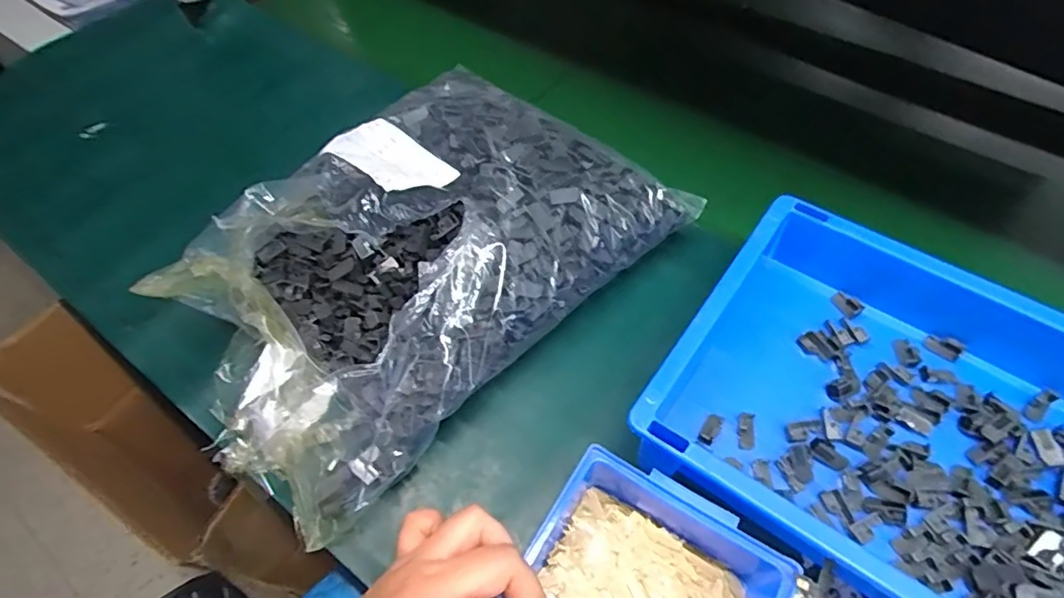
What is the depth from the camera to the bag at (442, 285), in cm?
40.1
